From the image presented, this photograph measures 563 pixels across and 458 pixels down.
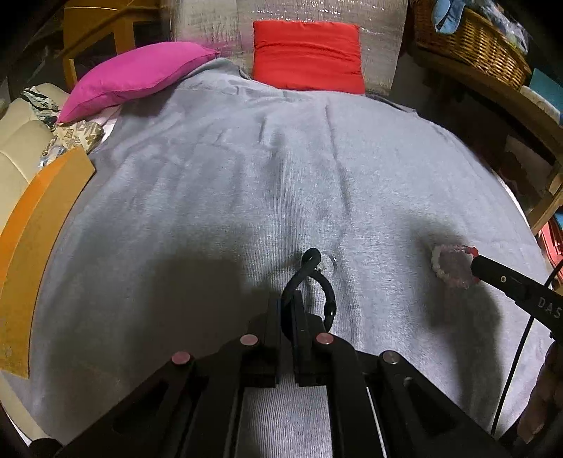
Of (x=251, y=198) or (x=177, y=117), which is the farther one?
(x=177, y=117)

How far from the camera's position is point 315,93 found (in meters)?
0.470

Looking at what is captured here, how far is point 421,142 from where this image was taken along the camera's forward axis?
326mm

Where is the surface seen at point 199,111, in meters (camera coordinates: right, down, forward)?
(-0.175, -0.281, 0.380)

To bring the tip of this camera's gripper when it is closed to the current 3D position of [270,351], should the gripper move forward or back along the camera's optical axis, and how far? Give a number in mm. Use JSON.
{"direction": "back", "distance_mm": 57}

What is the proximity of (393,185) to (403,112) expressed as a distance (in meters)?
0.422

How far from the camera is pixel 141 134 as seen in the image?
334mm

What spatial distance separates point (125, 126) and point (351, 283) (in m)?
0.562

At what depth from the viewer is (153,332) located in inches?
5.19

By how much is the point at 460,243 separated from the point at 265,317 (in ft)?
0.752

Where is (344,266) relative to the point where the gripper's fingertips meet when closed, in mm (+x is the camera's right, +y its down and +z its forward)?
(50, -16, 34)

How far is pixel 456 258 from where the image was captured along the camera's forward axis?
168 millimetres

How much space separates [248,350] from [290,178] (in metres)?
0.190

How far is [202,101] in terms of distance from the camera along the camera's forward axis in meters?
0.392

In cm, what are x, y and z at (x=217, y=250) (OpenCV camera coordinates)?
(-5.3, 0.7, 17.6)

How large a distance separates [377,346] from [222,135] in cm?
32.7

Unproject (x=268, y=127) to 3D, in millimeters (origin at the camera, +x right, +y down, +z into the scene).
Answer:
(-20, -183, 309)

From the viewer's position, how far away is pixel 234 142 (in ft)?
0.916

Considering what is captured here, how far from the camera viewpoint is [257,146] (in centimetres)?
27.0

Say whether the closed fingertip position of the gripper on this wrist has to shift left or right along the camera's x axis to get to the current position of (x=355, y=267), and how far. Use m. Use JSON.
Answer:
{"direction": "right", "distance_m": 0.060}

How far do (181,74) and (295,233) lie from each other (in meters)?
0.498

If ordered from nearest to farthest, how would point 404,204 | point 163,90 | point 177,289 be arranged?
1. point 177,289
2. point 404,204
3. point 163,90

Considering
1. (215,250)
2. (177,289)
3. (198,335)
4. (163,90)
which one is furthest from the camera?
(163,90)

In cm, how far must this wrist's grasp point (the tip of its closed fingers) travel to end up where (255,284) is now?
3.3

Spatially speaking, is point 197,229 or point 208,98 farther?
point 208,98

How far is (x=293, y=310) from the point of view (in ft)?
0.335

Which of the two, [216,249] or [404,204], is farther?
[404,204]
